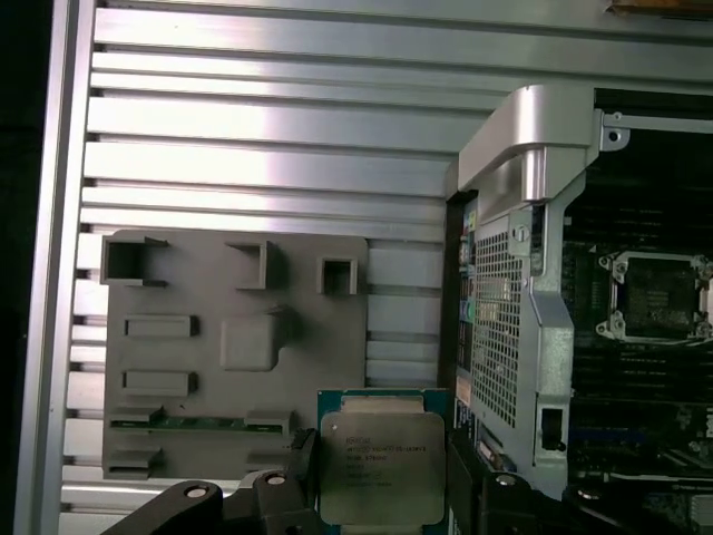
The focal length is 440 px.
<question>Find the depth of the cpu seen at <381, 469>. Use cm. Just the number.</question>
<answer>15.0</answer>
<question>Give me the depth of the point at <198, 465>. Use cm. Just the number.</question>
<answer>36.8</answer>
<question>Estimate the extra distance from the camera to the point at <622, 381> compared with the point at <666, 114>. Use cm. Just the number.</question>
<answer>14.4</answer>
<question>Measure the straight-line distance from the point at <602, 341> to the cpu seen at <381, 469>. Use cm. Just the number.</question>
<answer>28.9</answer>
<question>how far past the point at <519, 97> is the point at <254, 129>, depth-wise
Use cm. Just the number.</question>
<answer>16.3</answer>
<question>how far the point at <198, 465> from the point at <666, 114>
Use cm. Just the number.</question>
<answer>40.2</answer>
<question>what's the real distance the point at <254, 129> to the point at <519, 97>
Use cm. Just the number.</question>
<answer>23.8</answer>
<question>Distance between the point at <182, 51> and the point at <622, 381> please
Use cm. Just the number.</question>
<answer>46.9</answer>
